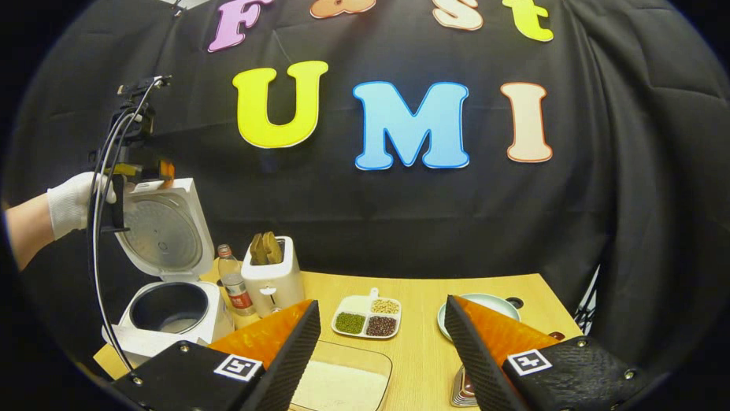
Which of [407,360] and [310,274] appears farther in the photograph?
[310,274]

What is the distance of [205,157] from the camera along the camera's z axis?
30.14 inches

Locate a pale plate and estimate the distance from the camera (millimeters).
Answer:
[495,302], 528 millimeters

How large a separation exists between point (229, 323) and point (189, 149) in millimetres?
716

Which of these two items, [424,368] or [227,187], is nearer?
[424,368]

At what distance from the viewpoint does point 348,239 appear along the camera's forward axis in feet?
2.652

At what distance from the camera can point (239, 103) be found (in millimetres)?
700

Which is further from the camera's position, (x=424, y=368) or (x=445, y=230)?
(x=445, y=230)

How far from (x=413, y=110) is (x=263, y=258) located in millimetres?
610

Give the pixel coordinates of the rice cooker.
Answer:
(168, 306)

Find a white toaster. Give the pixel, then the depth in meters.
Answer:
(273,279), 0.488 meters

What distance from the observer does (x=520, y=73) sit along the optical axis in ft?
2.024

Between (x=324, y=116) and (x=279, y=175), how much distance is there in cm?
25.1

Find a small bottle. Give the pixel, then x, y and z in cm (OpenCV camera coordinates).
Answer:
[234,286], at (-30.2, 21.4, 50.2)

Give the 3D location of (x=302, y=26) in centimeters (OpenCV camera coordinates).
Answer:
(-22.2, -67.5, 62.9)

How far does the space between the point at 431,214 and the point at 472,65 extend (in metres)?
0.562

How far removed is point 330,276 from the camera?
2.450ft

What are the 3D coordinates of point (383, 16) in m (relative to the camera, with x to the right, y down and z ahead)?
(0.050, -0.695, 0.607)

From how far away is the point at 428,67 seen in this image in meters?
0.649

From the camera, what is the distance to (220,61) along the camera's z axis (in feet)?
2.195

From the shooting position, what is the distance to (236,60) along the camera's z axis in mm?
668
